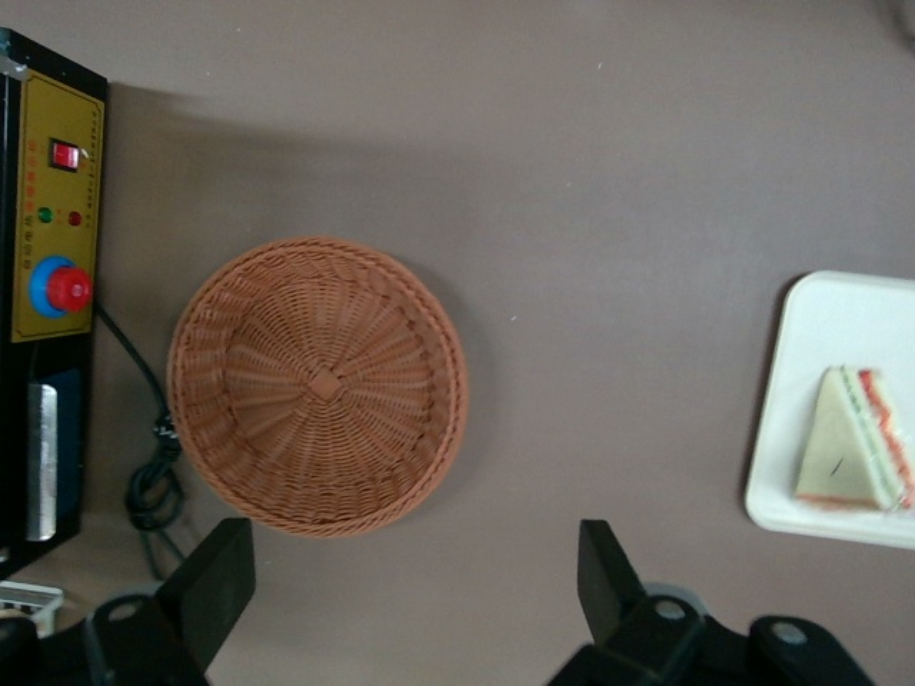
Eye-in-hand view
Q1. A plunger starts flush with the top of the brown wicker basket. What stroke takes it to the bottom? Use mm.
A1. roughly 44 mm

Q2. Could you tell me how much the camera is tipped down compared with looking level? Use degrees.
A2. roughly 82 deg

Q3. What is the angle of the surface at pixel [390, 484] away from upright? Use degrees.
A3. roughly 34 deg

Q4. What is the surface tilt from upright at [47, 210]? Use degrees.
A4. roughly 3 deg

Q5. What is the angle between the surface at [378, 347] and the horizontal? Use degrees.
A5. roughly 1 deg

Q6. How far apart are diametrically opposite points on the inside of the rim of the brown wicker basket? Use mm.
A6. roughly 273 mm

